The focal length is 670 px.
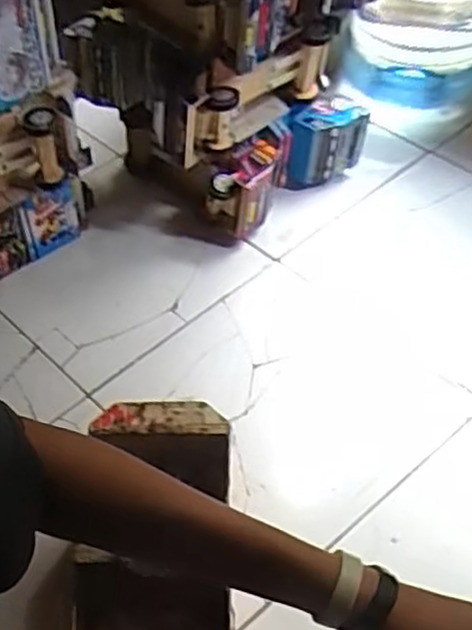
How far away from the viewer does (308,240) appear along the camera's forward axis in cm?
123.1

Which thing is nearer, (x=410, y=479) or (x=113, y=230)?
(x=410, y=479)

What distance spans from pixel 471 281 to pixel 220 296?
1.256 feet

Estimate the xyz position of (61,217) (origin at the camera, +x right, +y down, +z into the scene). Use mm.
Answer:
(-289, -155, 1143)

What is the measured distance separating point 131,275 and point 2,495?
0.849m

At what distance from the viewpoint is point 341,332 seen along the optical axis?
1.082 metres

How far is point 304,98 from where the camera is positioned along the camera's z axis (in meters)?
1.244

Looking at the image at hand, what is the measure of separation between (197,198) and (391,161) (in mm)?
392

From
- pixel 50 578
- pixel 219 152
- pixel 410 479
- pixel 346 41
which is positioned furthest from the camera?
pixel 346 41

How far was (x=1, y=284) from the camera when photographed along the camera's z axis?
43.96 inches

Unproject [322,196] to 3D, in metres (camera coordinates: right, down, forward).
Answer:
(0.141, -0.191, 1.303)

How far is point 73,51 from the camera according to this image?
3.797 ft

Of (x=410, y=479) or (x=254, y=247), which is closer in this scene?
(x=410, y=479)

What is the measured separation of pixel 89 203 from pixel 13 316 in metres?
0.258

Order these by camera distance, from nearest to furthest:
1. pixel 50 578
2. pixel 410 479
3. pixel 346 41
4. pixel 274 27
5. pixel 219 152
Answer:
pixel 50 578, pixel 410 479, pixel 274 27, pixel 219 152, pixel 346 41

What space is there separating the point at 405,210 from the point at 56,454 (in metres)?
1.000

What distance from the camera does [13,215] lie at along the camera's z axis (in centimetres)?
107.2

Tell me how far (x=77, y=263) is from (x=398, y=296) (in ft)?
1.699

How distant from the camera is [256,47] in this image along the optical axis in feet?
3.281

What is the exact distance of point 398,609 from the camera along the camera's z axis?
376 millimetres

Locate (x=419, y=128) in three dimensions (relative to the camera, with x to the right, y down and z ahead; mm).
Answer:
(317, -314, 1413)

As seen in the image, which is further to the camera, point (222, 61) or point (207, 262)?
point (207, 262)

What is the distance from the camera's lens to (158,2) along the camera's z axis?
108.9 cm
